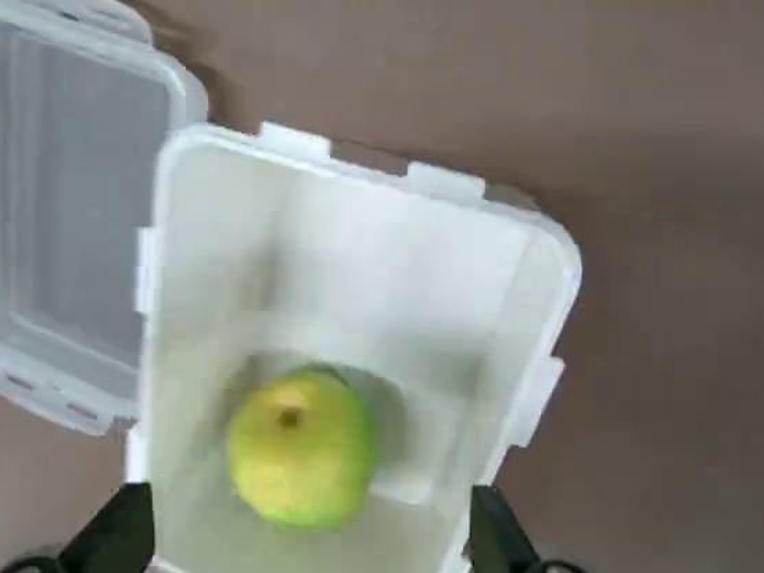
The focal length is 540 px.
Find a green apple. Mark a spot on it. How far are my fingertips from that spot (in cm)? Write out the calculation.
Where the fingertips would meet: at (315, 493), depth ≈ 15.6 cm
Green apple: at (302, 436), depth ≈ 26.9 cm
Ahead = object depth - fingertip depth = 26.9 - 15.6 = 11.3 cm
Right of the fingertips ≈ -1.2 cm
Down from the fingertips ≈ 0.8 cm
Total distance = √(ahead² + right² + down²) = √(11.3² + (-1.2)² + 0.8²) = 11.4 cm
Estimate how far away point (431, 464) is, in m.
0.324
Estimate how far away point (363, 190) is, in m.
0.280
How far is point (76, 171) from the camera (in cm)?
32.6
